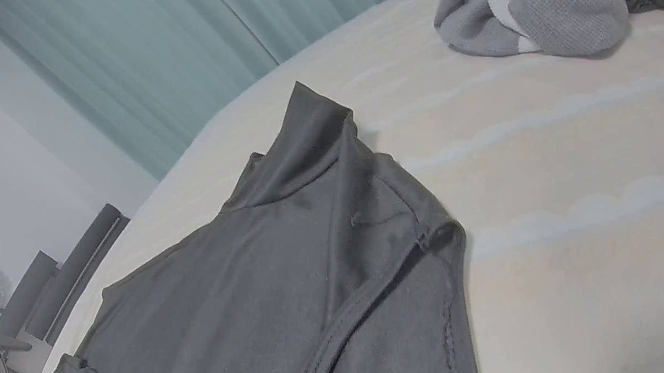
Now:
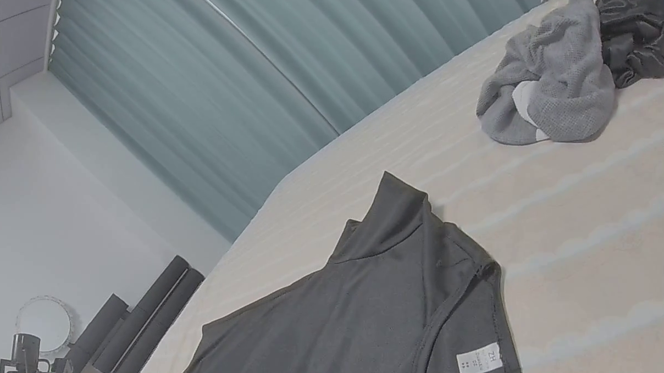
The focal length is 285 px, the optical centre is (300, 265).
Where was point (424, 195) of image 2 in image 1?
[346, 112]
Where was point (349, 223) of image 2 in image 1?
[253, 157]
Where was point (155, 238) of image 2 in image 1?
[84, 187]
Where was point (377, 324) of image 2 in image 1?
[258, 314]
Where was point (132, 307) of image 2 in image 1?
[61, 263]
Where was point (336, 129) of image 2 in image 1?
[277, 60]
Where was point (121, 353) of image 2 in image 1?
[54, 314]
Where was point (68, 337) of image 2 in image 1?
out of view
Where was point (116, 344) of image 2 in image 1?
[47, 305]
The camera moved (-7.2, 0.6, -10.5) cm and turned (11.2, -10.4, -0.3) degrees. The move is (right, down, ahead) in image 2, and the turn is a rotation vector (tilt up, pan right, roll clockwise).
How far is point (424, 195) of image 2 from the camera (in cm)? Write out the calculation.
Same point in image 1: (346, 112)
Lens distortion: too large to triangulate
Estimated depth ≈ 32.1 cm
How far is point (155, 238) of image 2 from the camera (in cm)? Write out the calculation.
Same point in image 1: (84, 187)
Lens distortion: too large to triangulate
Estimated depth ≈ 243.1 cm
